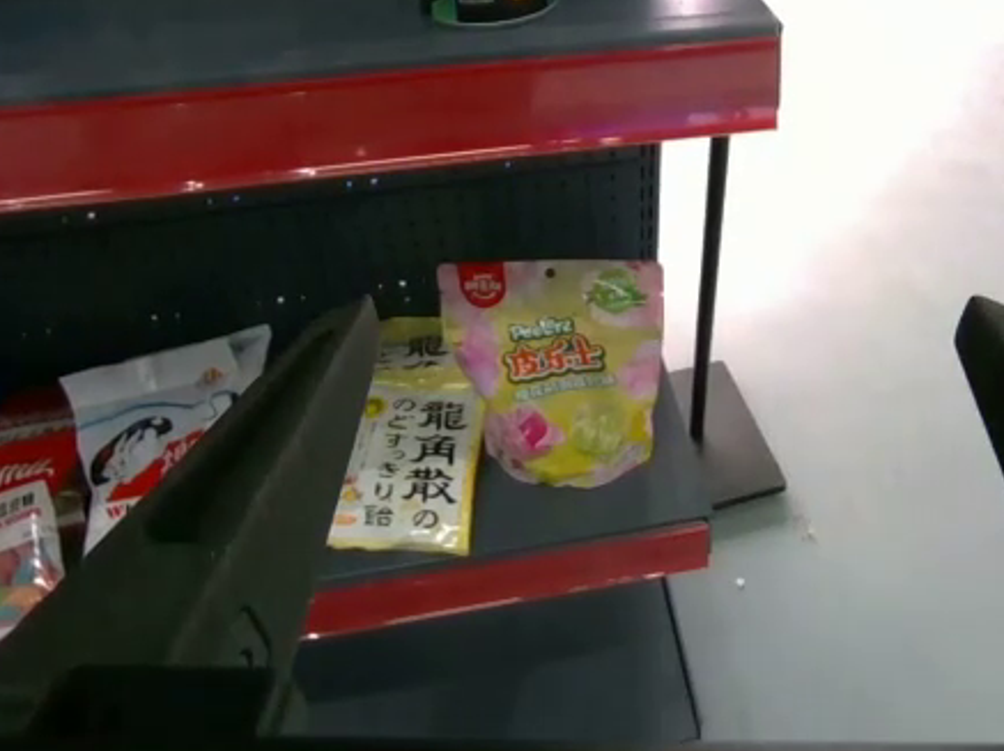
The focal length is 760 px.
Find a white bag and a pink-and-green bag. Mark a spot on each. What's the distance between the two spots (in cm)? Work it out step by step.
White bag: at (419, 465), depth ≈ 65.5 cm
Pink-and-green bag: at (559, 373), depth ≈ 60.0 cm
Gap in the image plane ≈ 14.9 cm
Depth gap = 65.5 - 60.0 = 5.5 cm
Total distance = √(gap in the image plane² + depth gap²) = √(14.9² + 5.5²) = 15.9 cm
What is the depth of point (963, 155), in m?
1.996
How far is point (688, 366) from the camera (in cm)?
150.6
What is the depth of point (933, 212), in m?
1.832
